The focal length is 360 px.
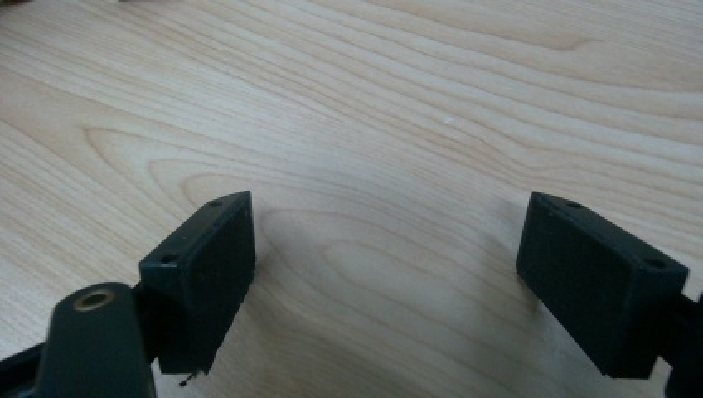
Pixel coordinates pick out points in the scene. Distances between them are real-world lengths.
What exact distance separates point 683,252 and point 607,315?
6.9cm

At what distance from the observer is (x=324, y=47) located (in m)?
0.148

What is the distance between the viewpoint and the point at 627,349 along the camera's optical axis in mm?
65

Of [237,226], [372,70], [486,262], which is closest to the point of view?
[237,226]

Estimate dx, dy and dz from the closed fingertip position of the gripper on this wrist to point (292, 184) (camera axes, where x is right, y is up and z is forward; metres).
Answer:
(-0.028, 0.011, 0.008)

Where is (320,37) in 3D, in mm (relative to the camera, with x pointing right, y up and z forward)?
(-13, 68, 151)

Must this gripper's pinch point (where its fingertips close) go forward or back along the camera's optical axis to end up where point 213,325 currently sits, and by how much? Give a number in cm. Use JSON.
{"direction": "back", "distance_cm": 4.1}

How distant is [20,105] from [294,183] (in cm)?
11.3

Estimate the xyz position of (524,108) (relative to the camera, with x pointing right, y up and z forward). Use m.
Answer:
(0.064, 0.033, 0.132)

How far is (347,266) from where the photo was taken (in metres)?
0.109

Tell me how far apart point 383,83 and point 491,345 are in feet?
0.318

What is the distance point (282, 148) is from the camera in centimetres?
12.5

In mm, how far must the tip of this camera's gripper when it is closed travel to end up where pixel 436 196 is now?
21

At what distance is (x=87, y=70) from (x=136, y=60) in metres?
0.020

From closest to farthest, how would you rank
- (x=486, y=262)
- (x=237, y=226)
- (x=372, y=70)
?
1. (x=237, y=226)
2. (x=486, y=262)
3. (x=372, y=70)

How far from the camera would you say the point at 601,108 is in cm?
13.2

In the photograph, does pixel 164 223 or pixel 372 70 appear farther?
pixel 372 70

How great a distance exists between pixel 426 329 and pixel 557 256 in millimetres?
41

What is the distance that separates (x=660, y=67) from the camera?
141 mm

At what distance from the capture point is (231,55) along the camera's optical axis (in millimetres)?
147

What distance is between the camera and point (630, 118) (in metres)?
0.130

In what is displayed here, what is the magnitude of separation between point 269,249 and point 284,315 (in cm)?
2.1

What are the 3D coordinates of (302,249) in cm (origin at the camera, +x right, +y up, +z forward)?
(-1.5, -1.6, 11.1)

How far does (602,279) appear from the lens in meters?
0.067

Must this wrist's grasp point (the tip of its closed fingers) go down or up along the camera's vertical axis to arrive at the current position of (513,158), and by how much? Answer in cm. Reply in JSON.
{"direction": "up", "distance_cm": 2.0}

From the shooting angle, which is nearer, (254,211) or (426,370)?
(426,370)
